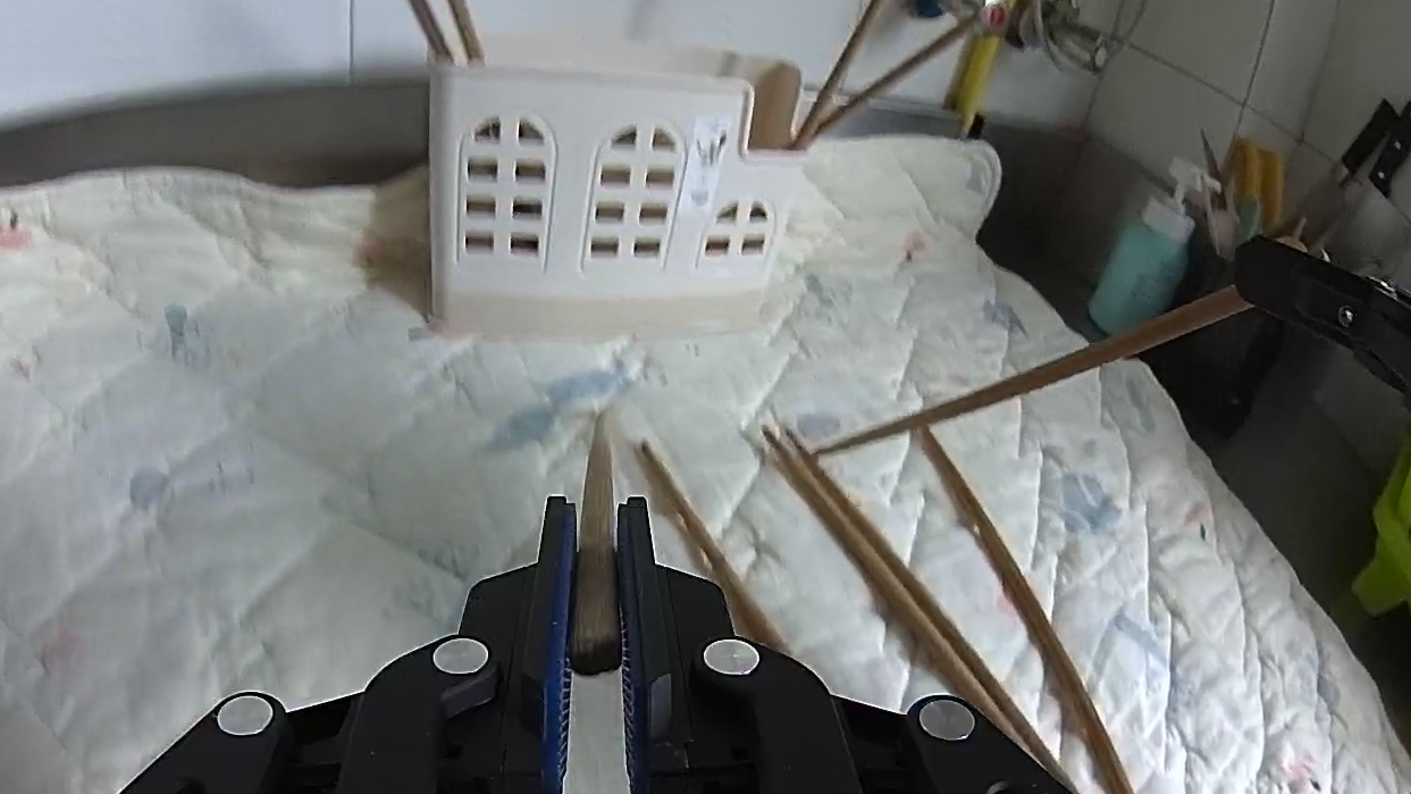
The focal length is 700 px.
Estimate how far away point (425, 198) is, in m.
0.363
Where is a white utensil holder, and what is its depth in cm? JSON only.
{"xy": [609, 183], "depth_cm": 32.4}
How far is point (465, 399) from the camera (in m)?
0.319
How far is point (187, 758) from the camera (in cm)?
5.7
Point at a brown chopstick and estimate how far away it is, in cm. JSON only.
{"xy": [426, 19], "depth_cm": 26.3}
